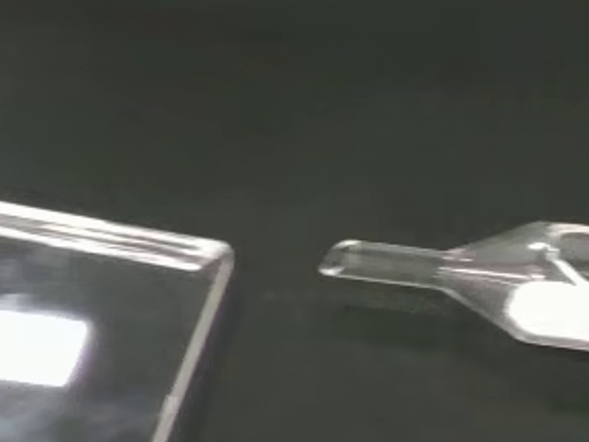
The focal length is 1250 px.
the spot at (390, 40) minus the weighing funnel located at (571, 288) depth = 10.9 cm
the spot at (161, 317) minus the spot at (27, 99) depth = -7.2 cm
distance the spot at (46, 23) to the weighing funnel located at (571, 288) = 22.2 cm
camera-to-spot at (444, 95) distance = 44.1 cm
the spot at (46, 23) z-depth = 46.7 cm
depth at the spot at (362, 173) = 41.3 cm
